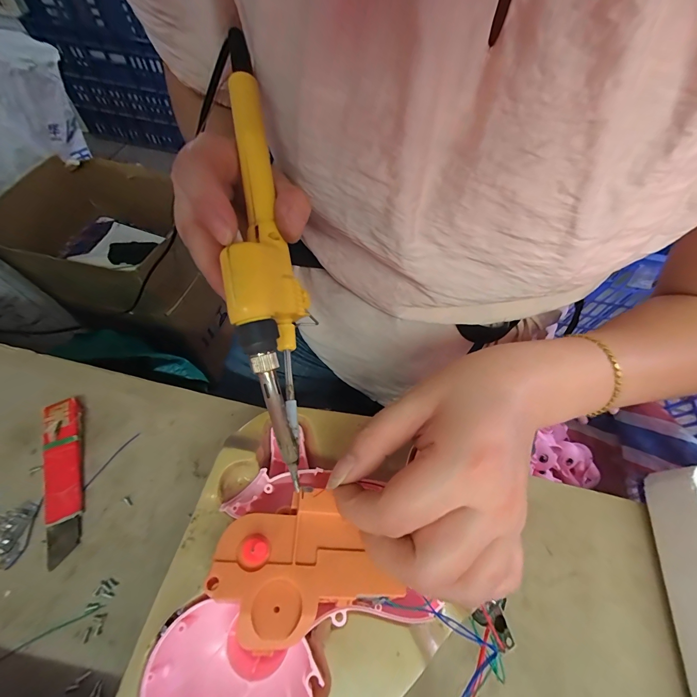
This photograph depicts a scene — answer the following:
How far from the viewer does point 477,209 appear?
173mm

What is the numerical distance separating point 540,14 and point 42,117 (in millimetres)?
1028

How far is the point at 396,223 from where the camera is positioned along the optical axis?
0.622 ft

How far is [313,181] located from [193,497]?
22.1cm

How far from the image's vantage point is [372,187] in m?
0.18

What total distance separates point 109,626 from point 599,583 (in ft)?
0.97

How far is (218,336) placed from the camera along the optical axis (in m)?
0.87

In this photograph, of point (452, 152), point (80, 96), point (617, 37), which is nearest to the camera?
point (617, 37)

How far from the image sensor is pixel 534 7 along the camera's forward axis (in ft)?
0.43

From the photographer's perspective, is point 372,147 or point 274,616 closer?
point 274,616

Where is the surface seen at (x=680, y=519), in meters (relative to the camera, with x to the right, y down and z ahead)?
(0.210, 0.109, 0.204)

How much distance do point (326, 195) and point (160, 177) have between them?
2.443ft

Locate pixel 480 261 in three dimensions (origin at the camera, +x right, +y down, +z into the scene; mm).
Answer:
(81, -53, 197)

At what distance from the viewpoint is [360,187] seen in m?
0.19

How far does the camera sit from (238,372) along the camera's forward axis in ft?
1.19

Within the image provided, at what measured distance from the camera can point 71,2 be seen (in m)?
1.12

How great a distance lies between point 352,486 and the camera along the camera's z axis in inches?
5.52

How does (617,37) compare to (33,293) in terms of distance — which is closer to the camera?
(617,37)

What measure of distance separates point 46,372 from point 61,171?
0.73 m

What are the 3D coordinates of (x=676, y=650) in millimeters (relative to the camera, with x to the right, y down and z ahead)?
(196, 181, 193)

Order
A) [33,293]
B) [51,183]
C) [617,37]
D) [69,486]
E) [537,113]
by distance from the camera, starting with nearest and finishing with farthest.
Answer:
[617,37]
[537,113]
[69,486]
[33,293]
[51,183]

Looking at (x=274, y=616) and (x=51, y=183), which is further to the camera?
(x=51, y=183)

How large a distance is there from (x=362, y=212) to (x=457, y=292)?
0.267ft
